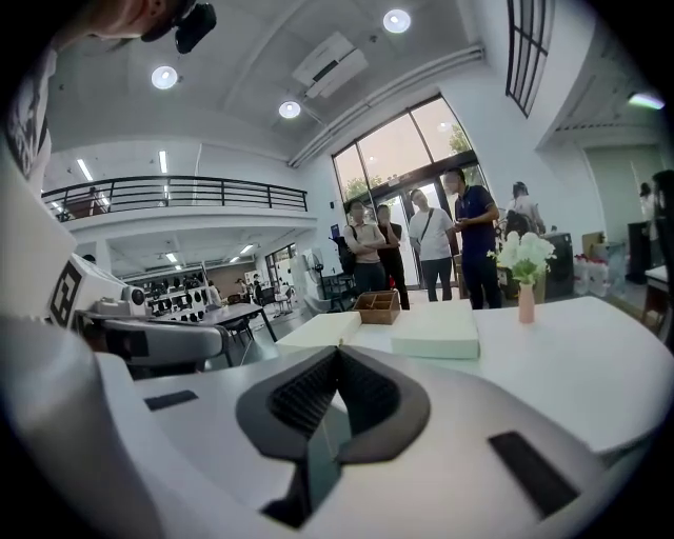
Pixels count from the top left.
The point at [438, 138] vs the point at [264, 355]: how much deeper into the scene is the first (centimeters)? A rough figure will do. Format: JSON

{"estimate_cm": 56}

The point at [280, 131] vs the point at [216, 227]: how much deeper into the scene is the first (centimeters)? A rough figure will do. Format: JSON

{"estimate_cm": 118}

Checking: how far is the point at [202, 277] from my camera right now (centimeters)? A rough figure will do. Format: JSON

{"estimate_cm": 283}

